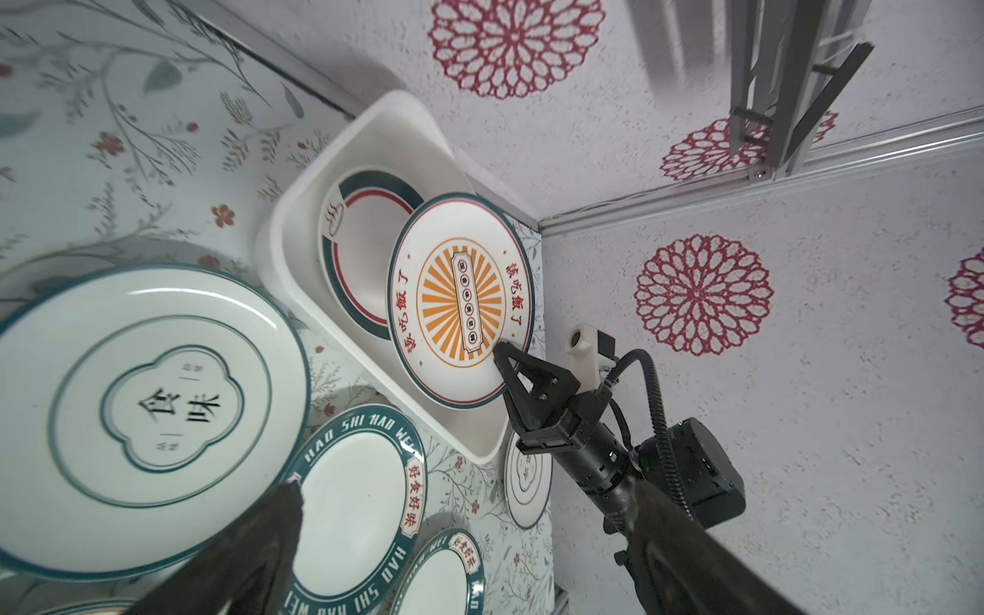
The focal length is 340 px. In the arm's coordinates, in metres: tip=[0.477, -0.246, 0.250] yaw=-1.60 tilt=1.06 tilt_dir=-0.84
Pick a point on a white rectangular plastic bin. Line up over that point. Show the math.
White rectangular plastic bin: at (394, 137)
Where the gripper would land: (194, 423)
Gap right in the picture: about 0.129 m
Gap up in the picture: about 0.259 m
Picture right, in the arm's axes = (cos(yaw), sin(yaw)) = (cos(-1.60), sin(-1.60)) = (-0.029, -1.000)
Picture up, in the arm's axes = (-sin(yaw), cos(yaw)) = (1.000, -0.029)
Move = gap right * picture right + gap up * picture up = 0.129 * (-0.029, -1.000) + 0.259 * (1.000, -0.029) = (0.255, -0.137) m
New position = tip + move = (0.477, -0.246) + (0.255, -0.137) = (0.732, -0.383) m
Length of the move = sqrt(0.255^2 + (-0.137)^2) = 0.289 m
Lined up before moving (within 0.02 m)? 0.289 >= 0.02, so no
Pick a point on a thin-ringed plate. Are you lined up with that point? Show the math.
Thin-ringed plate: at (370, 203)
Where the gripper would land: (194, 423)
Gap right in the picture: about 0.120 m
Gap up in the picture: about 0.193 m
Picture right, in the arm's axes = (cos(yaw), sin(yaw)) = (cos(-1.60), sin(-1.60)) = (-0.029, -1.000)
Picture up, in the arm's axes = (-sin(yaw), cos(yaw)) = (1.000, -0.029)
Move = gap right * picture right + gap up * picture up = 0.120 * (-0.029, -1.000) + 0.193 * (1.000, -0.029) = (0.190, -0.126) m
New position = tip + move = (0.477, -0.246) + (0.190, -0.126) = (0.667, -0.372) m
Length of the move = sqrt(0.190^2 + (-0.126)^2) = 0.228 m
Lined up (within 0.02 m)? 0.228 >= 0.02, so no
